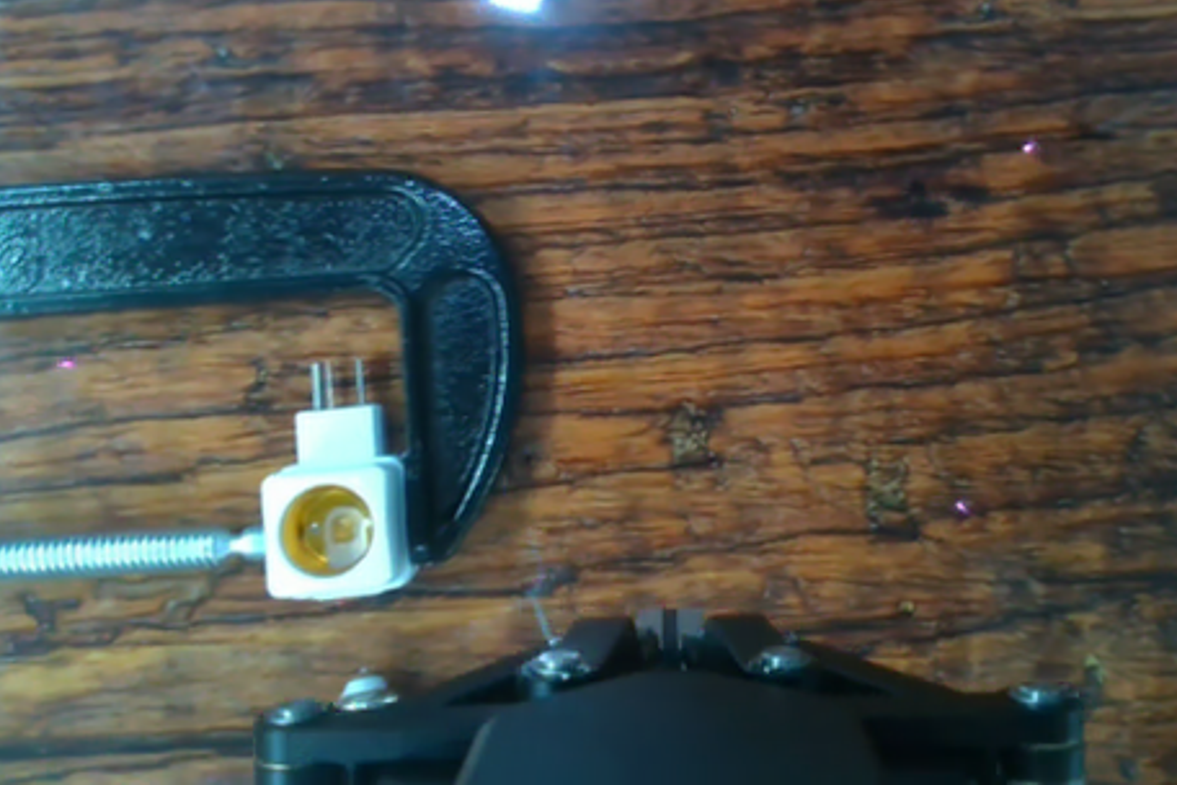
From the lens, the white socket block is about 37.8 cm away.
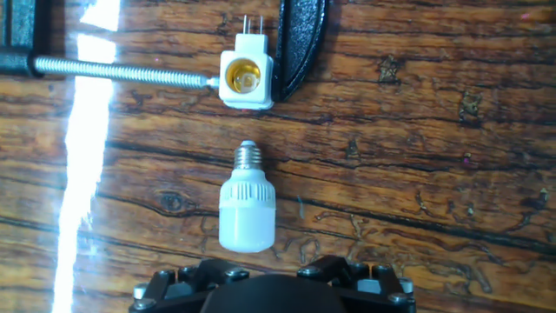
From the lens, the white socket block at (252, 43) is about 34.3 cm away.
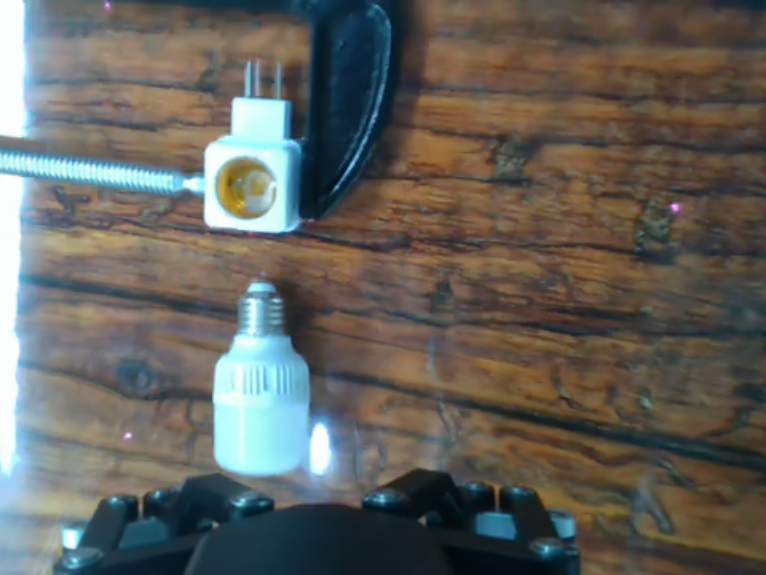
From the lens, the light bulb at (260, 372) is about 35.4 cm away.
